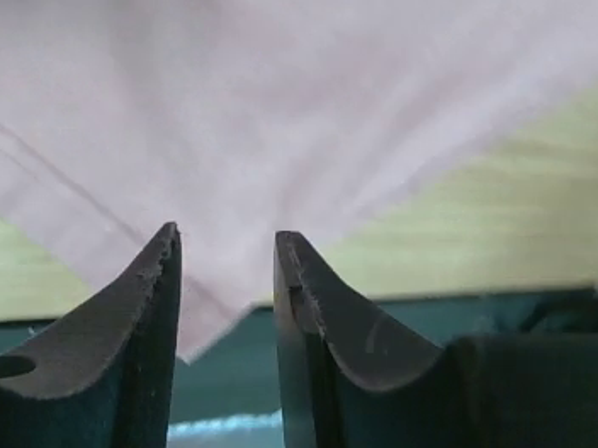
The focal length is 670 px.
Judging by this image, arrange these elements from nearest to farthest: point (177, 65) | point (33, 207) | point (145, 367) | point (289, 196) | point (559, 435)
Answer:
point (559, 435), point (145, 367), point (177, 65), point (33, 207), point (289, 196)

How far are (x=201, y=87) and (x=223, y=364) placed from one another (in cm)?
18.7

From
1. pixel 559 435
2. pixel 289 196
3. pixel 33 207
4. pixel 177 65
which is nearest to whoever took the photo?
pixel 559 435

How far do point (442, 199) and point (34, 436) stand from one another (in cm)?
28.3

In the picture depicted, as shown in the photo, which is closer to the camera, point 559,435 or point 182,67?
point 559,435

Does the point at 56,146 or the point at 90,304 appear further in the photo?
the point at 56,146

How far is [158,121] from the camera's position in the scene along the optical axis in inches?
8.44

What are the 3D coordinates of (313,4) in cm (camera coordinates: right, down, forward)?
(0.4, -6.7, 19.9)

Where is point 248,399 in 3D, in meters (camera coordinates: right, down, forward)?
(-0.030, 0.102, 0.400)

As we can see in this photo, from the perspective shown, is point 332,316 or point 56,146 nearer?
point 332,316

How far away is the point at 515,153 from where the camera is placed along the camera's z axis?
12.06 inches

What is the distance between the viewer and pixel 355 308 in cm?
10.1

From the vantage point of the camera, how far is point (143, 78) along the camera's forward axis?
19.8cm

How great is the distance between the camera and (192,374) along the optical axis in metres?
0.352

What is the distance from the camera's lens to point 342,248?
0.317 metres

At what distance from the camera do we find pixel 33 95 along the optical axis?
18.8 cm

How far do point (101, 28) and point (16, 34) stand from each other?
0.075 ft

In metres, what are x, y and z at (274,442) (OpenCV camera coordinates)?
(-0.018, 0.147, 0.467)

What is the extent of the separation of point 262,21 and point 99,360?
143 millimetres

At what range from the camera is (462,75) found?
252mm

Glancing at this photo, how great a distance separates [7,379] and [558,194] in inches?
12.83

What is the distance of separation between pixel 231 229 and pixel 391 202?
0.074 m

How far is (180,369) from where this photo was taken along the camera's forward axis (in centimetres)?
34.3
